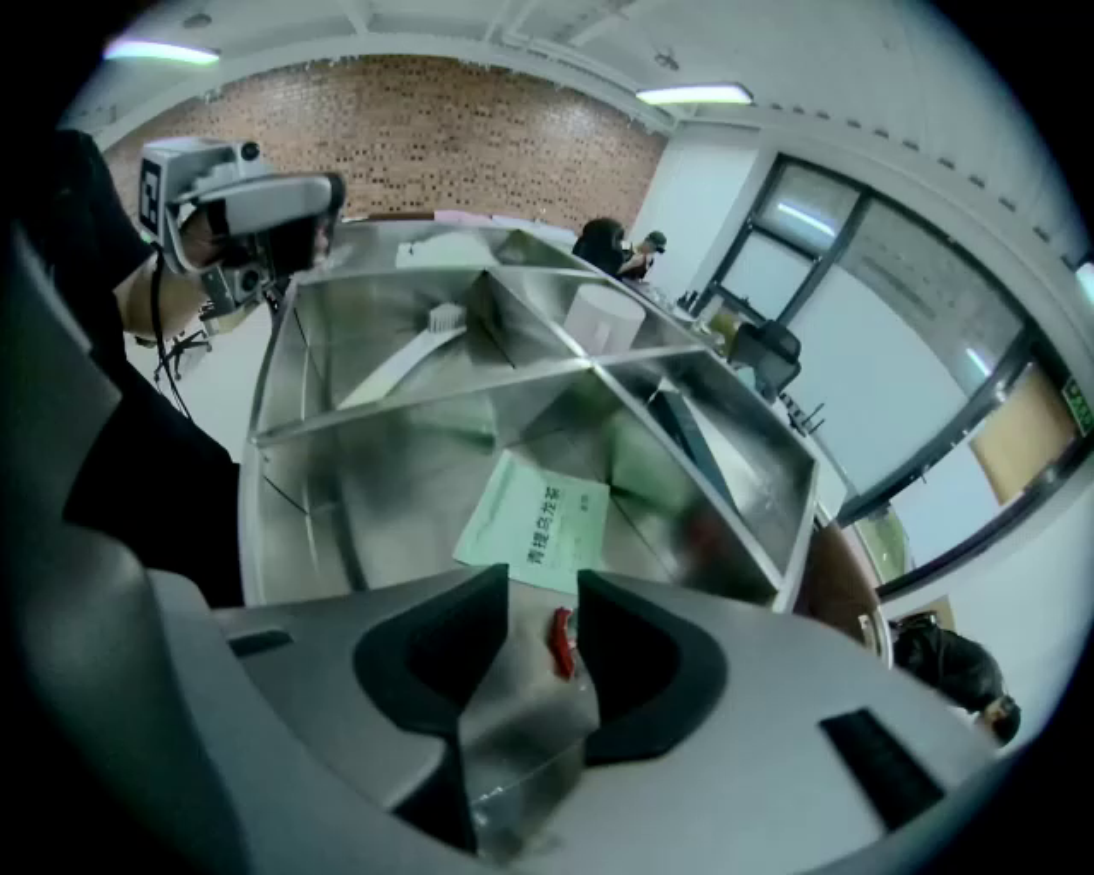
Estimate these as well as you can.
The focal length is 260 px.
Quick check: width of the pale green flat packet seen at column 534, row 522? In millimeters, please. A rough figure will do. 89
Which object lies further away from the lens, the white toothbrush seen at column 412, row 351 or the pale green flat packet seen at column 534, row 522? white toothbrush
